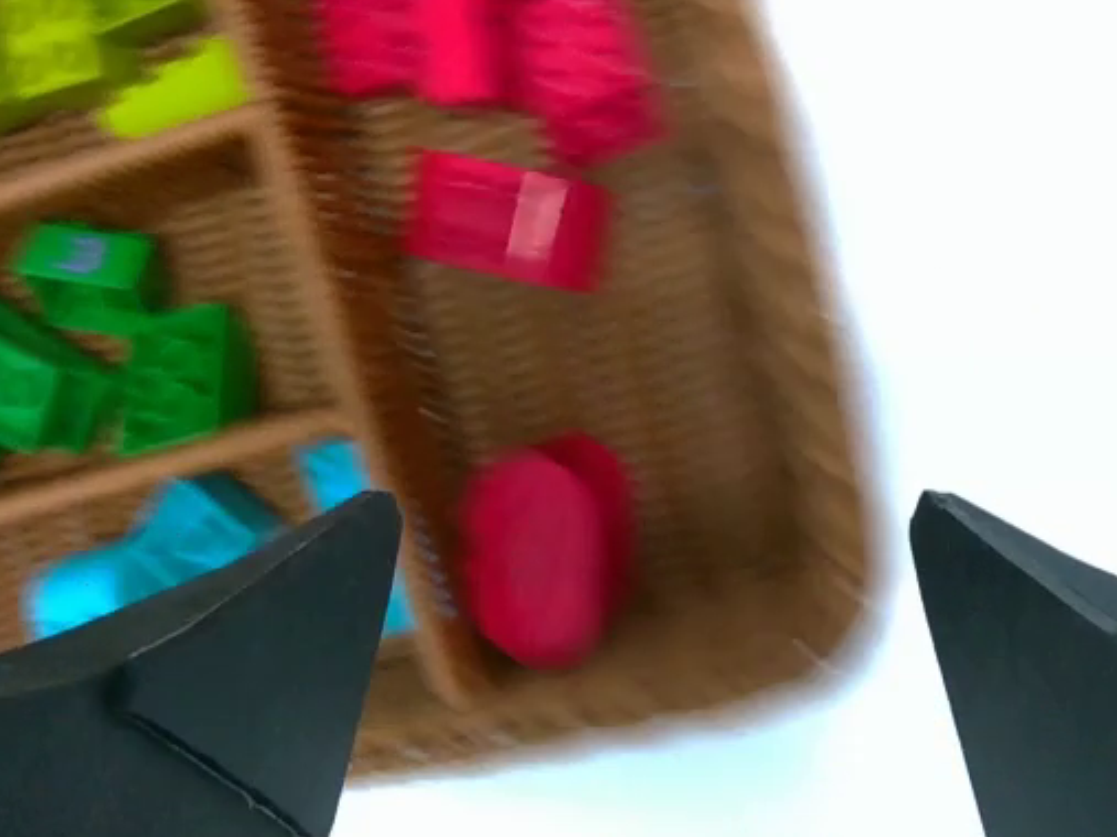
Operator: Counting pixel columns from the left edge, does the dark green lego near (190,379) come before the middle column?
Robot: yes
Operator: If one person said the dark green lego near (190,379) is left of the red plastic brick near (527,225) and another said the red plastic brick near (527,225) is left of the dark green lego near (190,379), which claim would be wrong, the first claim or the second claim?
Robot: the second claim
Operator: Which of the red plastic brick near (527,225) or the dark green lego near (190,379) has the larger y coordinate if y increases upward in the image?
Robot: the red plastic brick
